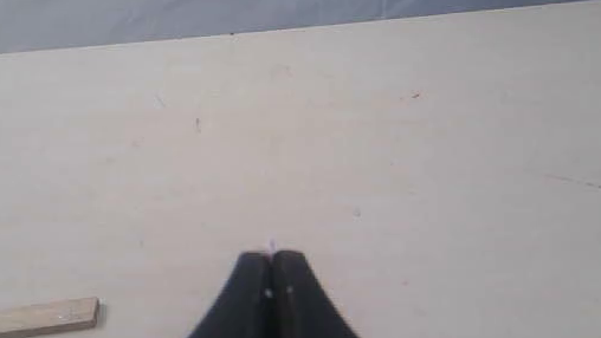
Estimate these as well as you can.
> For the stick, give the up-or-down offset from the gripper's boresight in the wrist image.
Down 15.3 cm
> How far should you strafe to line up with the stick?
Left 16.2 cm
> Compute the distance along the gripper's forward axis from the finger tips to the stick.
Approximately 19.4 cm
